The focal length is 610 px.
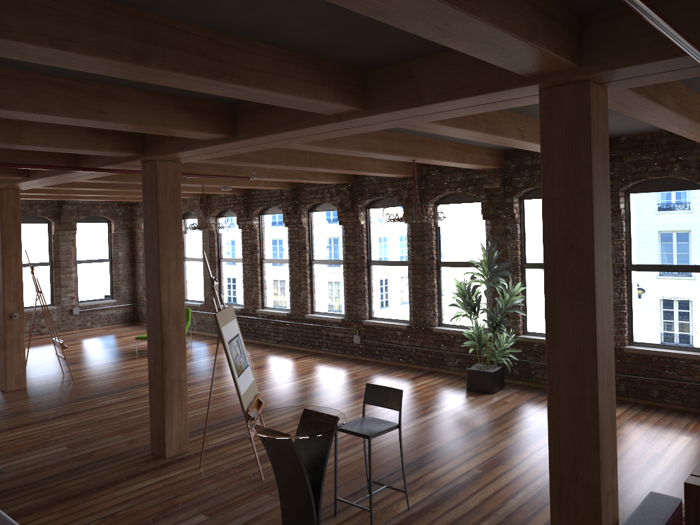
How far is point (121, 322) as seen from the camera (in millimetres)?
15659

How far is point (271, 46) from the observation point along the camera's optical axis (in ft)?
11.6

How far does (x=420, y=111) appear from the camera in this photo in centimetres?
404

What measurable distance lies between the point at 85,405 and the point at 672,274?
792cm

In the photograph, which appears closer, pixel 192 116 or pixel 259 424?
pixel 259 424

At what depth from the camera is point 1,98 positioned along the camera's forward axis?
12.4ft

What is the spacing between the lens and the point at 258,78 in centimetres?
345

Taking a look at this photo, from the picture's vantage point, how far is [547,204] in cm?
347

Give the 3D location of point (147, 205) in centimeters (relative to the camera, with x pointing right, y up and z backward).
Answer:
(-212, 30, -634)

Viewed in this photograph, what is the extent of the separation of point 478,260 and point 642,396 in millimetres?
2939

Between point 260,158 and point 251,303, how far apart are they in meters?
6.06

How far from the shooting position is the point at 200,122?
489 cm

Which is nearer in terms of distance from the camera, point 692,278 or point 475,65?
point 475,65

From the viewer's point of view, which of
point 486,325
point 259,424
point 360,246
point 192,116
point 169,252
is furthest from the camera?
point 360,246

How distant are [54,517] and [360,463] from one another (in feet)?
8.92

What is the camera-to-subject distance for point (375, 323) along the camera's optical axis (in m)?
10.5

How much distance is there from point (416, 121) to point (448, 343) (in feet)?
19.1

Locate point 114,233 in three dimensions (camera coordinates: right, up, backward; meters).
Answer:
(-6.07, 0.03, -15.61)

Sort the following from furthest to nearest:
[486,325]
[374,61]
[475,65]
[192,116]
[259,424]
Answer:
[486,325] → [192,116] → [259,424] → [374,61] → [475,65]

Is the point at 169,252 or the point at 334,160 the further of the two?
the point at 334,160

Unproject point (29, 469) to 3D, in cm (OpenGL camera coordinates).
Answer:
(-321, -235, -607)

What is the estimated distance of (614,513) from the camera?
3.47 meters

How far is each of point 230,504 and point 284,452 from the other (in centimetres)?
127
